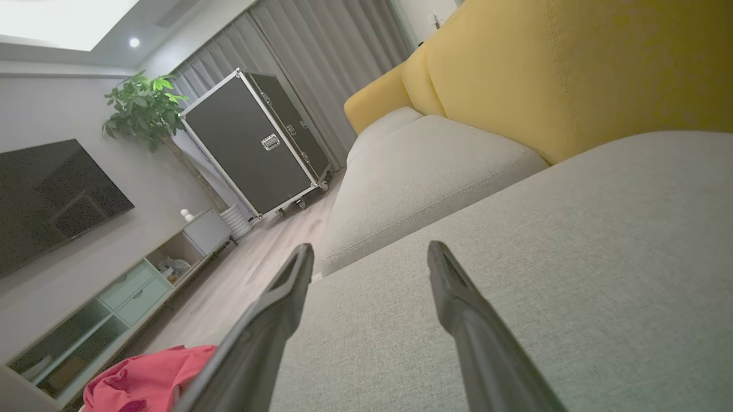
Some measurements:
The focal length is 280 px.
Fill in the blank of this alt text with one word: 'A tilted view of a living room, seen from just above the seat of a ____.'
Sofa
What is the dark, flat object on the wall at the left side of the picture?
It is a television mounted on the wall.
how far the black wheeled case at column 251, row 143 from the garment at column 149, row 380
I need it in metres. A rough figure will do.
2.44 meters.
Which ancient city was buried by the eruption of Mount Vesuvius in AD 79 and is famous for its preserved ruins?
Pompeii was buried by the eruption of Mount Vesuvius in AD 79.
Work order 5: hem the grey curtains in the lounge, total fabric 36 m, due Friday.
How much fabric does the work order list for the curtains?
36 m
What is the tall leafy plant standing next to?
The plant is next to a large black case with metal edges.
